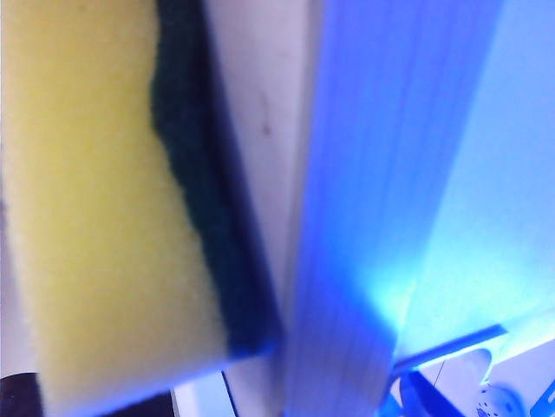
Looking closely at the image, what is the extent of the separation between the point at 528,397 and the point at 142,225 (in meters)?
1.07

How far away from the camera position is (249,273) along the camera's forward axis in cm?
7.5

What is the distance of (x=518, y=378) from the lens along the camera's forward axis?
2.928 ft

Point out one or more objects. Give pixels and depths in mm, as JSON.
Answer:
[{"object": "sponge", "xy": [104, 217], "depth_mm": 66}]

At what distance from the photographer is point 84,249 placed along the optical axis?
0.213ft

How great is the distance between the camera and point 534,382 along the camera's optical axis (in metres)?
0.86

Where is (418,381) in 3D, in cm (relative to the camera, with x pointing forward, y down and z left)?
(8.7, 3.8, -3.0)

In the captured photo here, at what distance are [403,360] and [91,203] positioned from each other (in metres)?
0.07

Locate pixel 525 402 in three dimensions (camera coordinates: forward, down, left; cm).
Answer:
(88.3, 43.8, -54.6)

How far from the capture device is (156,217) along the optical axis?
6.9cm

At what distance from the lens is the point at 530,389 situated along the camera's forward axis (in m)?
0.87

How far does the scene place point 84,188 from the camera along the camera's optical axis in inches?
2.58

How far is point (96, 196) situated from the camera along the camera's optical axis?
6.6 centimetres
